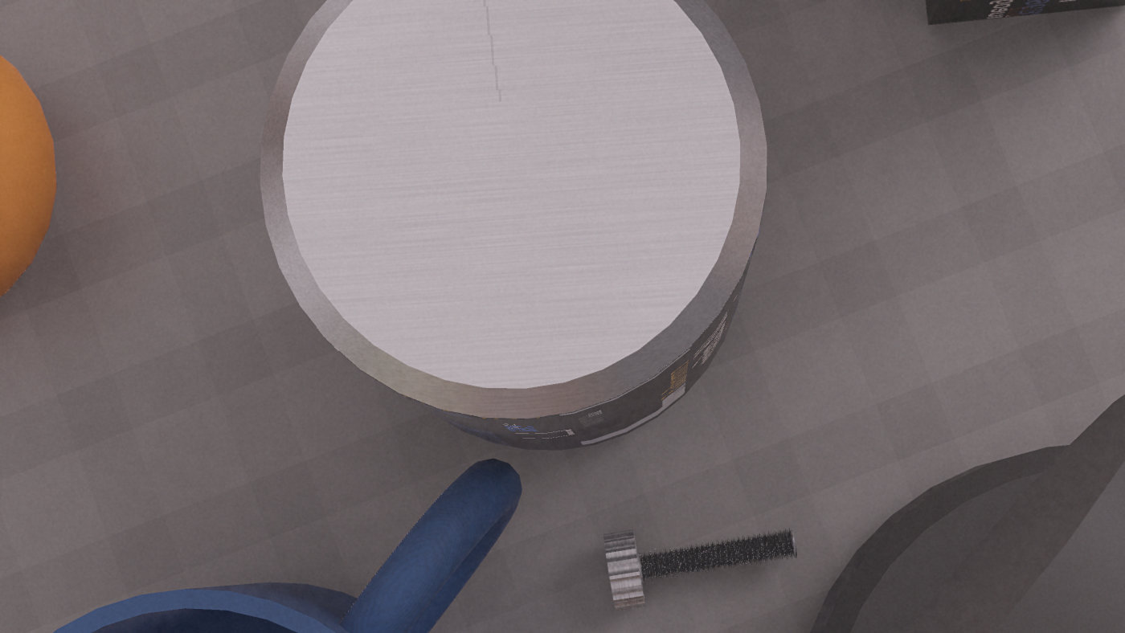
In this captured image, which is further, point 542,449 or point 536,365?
point 542,449

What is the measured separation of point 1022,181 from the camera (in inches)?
16.85

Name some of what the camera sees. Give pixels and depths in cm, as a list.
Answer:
- bolt [640, 568]: 41.4 cm

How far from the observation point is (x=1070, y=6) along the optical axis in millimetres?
426

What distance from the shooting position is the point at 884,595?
1.268 ft

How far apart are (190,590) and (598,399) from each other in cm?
7.7

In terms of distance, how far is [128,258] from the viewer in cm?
43.4

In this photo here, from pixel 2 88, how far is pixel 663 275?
0.144 meters

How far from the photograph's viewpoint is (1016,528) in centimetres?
32.1

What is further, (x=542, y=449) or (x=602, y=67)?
(x=542, y=449)

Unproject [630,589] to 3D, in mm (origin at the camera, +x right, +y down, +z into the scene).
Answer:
(12, 50, 410)

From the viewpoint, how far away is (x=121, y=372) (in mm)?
432

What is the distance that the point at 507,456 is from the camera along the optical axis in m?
0.427

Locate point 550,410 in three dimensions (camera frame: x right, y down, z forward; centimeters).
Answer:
(-0.2, 1.3, 32.1)

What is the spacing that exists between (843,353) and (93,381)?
0.473 ft

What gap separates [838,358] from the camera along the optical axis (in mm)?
426

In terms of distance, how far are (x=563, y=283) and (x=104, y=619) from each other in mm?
94

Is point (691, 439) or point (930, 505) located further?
point (691, 439)
